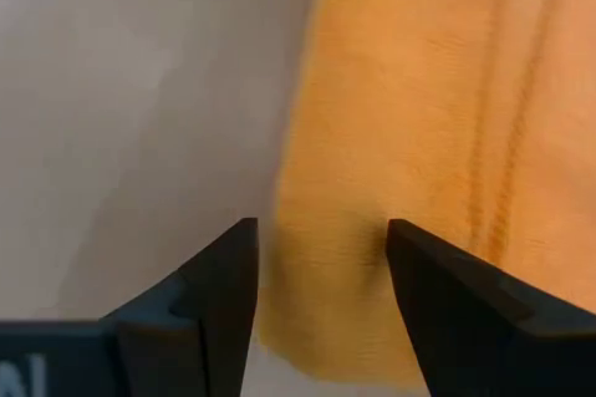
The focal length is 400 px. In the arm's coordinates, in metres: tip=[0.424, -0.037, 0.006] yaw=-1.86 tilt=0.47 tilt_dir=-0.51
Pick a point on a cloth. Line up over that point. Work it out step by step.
Cloth: pixel (483, 128)
Where the gripper would land: (311, 240)
Gap right in the image ~ 0.054 m
Gap up in the image ~ 0.034 m
Image right, in the arm's axes = (cos(yaw), sin(yaw)) = (cos(-1.86), sin(-1.86)) = (-0.285, -0.958)
Image up, in the arm's axes = (-sin(yaw), cos(yaw)) = (0.958, -0.285)
Move = gap right * image right + gap up * image up = 0.054 * (-0.285, -0.958) + 0.034 * (0.958, -0.285) = (0.017, -0.061) m
Target = tip + move = (0.424, -0.037) + (0.017, -0.061) = (0.441, -0.098) m
Length of the move = sqrt(0.017**2 + (-0.061)**2) = 0.063 m
Lined up to begin with (within 0.02 m)? 0.063 >= 0.02, so no
